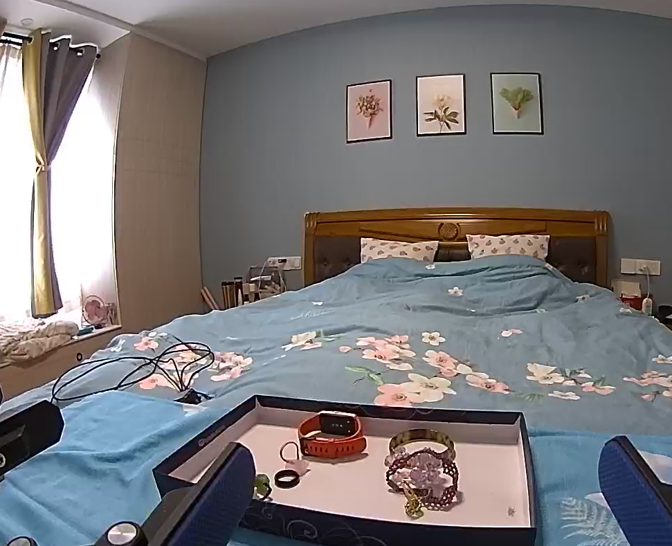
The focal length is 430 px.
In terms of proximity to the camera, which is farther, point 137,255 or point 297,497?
point 137,255

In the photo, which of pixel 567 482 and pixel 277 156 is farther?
pixel 277 156

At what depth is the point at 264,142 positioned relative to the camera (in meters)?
2.852

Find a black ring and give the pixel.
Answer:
(286, 477)

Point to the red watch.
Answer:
(333, 436)

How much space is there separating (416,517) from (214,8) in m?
2.851

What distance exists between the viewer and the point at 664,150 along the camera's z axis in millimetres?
1844

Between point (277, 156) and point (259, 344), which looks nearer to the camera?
point (259, 344)

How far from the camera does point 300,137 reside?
8.988 ft

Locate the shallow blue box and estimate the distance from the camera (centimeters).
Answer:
(256, 523), 26.9 centimeters

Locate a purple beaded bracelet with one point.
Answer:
[425,475]

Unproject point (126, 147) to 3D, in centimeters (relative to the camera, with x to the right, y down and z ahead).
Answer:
(-137.1, -82.5, 241.9)

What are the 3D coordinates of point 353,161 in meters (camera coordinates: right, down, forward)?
(0.094, -0.697, 2.605)

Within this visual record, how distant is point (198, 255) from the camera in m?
3.100

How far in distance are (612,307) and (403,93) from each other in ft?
5.802

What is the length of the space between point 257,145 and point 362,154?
79.2cm

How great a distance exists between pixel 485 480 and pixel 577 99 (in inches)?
95.97

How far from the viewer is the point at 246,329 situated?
4.377 ft

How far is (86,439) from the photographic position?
0.415 meters

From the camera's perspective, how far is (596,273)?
1.980 metres

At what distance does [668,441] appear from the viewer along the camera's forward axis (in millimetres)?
305

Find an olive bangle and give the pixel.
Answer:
(421, 436)
